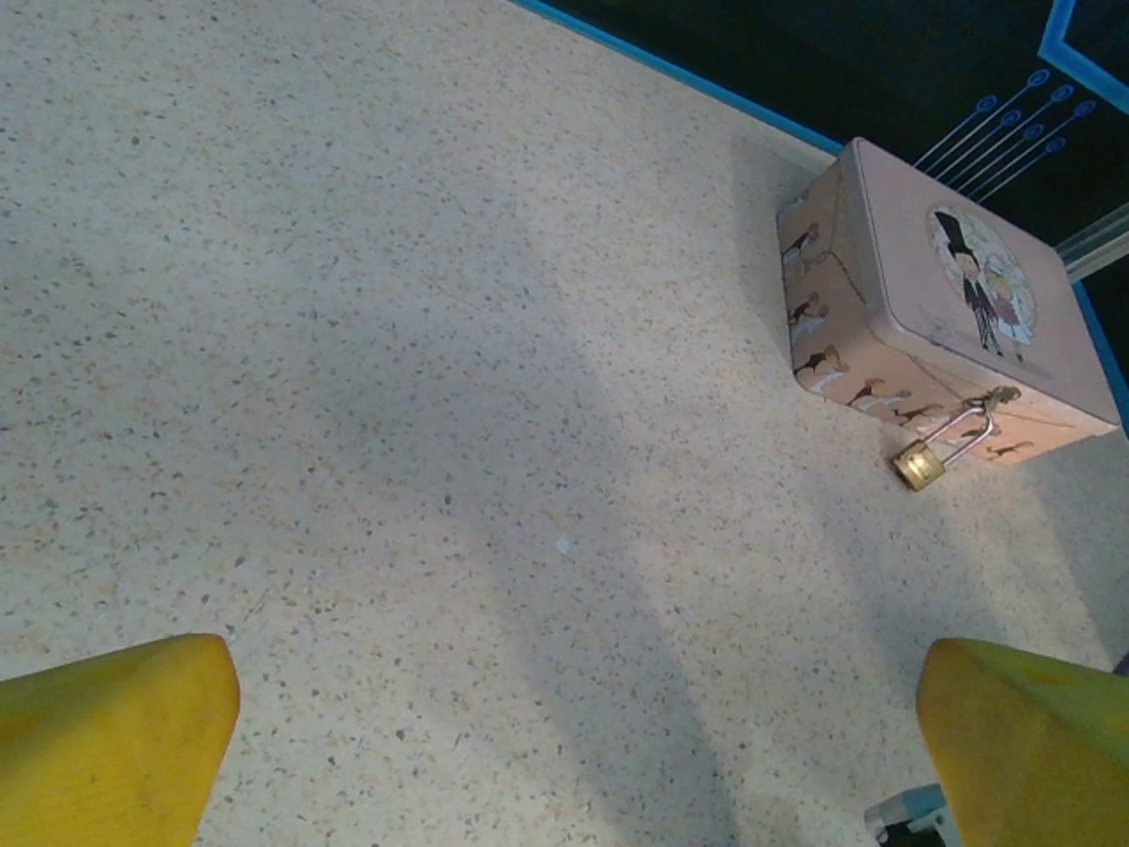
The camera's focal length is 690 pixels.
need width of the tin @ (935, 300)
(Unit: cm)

about 28.2 centimeters

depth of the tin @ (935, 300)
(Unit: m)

about 0.453 meters

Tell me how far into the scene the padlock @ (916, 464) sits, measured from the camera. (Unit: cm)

about 48.6 centimeters

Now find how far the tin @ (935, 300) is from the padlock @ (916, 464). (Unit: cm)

about 11.6 centimeters

